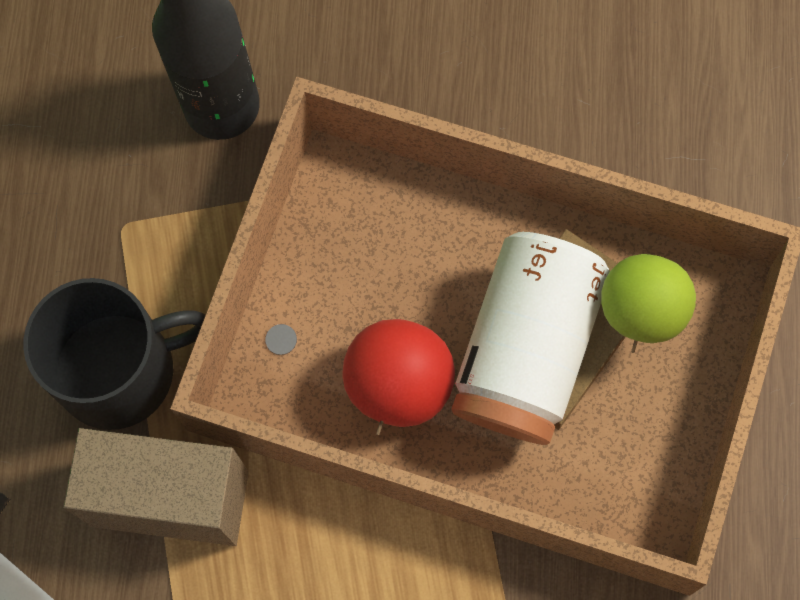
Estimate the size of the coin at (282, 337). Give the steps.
True size ≈ 2.2 cm
Opposite edges: (270, 350), (291, 329)
Size in the image = √((291 − 270)² + (350 − 329)²) = 30 px
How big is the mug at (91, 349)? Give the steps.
True size ≈ 11.4 cm
Opposite edges: (26, 327), (171, 378)
Size in the image = √((171 − 26)² + (378 − 327)²) = 154 px
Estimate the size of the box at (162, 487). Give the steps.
True size ≈ 12.6 cm
Opposite edges: (70, 475), (243, 498)
Size in the image = √((243 − 70)² + (498 − 475)²) = 175 px
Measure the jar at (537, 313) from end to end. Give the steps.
True size ≈ 13.9 cm
Opposite edges: (498, 432), (562, 240)
Size in the image = √((562 − 498)² + (432 − 240)²) = 202 px
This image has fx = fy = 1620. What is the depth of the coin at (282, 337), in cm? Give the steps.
Distance from the camera = focal length × true size / size in the image = 1620 × 2.2 / 30 = 118.8 cm
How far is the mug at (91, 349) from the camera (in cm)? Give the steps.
Distance from the camera = focal length × true size / size in the image = 1620 × 11.4 / 154 = 119.9 cm
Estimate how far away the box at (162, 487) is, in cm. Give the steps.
Distance from the camera = focal length × true size / size in the image = 1620 × 12.6 / 175 = 116.6 cm
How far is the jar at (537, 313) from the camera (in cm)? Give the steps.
Distance from the camera = focal length × true size / size in the image = 1620 × 13.9 / 202 = 111.5 cm
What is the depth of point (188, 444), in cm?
108.5
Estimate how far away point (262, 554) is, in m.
1.156
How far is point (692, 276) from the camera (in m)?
1.201
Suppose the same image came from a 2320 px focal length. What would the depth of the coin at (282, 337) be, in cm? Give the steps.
Distance from the camera = focal length × true size / size in the image = 2320 × 2.2 / 30 = 170.1 cm
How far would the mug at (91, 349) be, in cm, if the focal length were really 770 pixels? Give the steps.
Distance from the camera = focal length × true size / size in the image = 770 × 11.4 / 154 = 57.0 cm
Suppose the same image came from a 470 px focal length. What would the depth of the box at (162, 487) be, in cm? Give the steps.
Distance from the camera = focal length × true size / size in the image = 470 × 12.6 / 175 = 33.8 cm
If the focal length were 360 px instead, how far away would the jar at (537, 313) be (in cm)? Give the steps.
Distance from the camera = focal length × true size / size in the image = 360 × 13.9 / 202 = 24.8 cm
